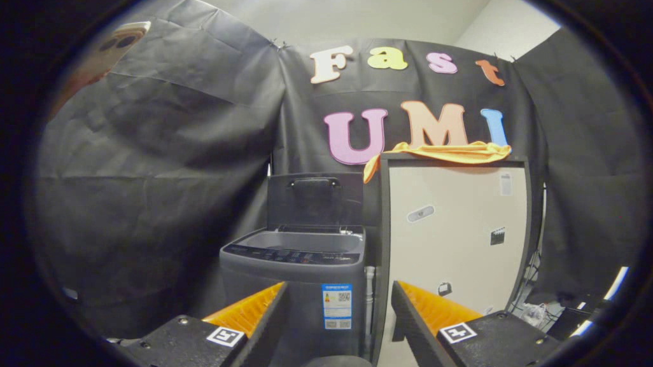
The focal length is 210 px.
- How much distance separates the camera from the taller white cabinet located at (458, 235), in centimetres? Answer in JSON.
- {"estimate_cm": 34.7}
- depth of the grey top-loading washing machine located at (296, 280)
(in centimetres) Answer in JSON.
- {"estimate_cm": 38.1}
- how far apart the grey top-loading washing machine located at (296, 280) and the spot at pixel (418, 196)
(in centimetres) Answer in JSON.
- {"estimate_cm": 31.4}
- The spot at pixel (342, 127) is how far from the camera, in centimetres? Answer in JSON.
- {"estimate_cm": 96.8}
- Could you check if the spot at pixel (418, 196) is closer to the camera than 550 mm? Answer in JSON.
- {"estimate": true}
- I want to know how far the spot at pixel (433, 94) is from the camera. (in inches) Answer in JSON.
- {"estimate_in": 33.7}
